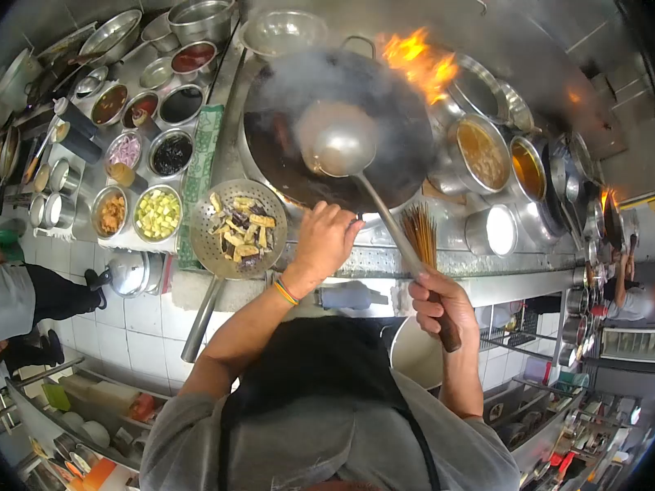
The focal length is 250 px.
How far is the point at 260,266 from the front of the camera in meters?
0.57

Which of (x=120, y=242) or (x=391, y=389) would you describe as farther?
(x=120, y=242)

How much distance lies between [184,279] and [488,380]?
7.089ft

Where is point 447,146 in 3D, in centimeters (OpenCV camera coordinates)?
(31.6, -25.7, 57.1)

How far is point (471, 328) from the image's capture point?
1.029 ft

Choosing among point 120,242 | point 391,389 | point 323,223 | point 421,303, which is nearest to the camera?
point 391,389

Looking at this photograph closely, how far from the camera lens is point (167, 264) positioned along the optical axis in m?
0.96

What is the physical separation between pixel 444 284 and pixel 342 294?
28.0 cm

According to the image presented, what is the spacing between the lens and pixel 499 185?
1.927 feet

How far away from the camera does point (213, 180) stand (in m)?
0.63

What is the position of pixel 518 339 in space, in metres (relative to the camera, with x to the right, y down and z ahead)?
(1.595, 0.806, 1.555)

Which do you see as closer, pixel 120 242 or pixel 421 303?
pixel 421 303

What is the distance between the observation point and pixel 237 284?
1.816 feet

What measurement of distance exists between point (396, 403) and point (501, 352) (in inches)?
76.69

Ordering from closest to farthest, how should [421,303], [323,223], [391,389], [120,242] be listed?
1. [391,389]
2. [421,303]
3. [323,223]
4. [120,242]

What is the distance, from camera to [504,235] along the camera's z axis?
65.9 cm

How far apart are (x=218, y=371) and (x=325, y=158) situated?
19.34 inches

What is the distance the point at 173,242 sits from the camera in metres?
0.58

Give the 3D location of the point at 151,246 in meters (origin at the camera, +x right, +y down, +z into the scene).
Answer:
(-0.483, 0.006, 0.570)

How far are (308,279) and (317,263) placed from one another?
29 mm

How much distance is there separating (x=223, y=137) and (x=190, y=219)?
0.870 feet

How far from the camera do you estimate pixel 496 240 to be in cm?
64.4
